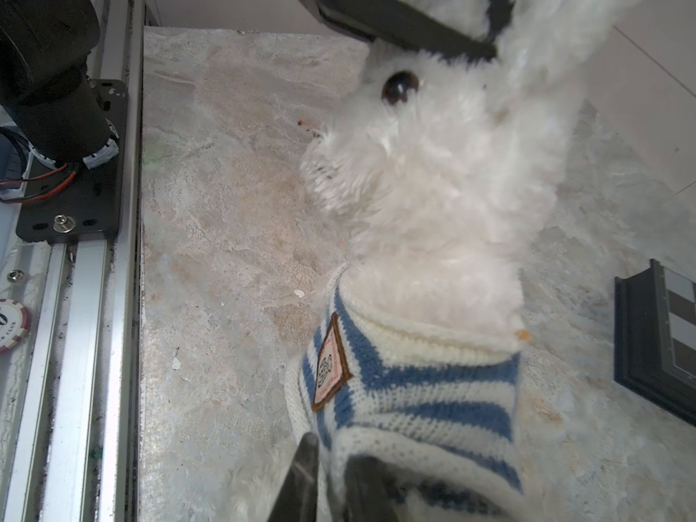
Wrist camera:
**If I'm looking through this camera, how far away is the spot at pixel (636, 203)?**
44.8 centimeters, roughly.

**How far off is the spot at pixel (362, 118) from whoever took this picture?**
Around 13.3 centimeters.

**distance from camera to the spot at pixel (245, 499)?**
The depth is 18.0 centimeters.

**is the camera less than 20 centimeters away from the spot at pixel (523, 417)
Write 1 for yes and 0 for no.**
0

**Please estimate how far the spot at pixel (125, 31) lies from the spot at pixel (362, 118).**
I'd say 46.4 centimeters.

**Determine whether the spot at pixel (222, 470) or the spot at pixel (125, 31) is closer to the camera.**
The spot at pixel (222, 470) is closer.

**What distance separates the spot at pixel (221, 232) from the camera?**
The camera is 27.5 centimeters from the spot at pixel (221, 232).

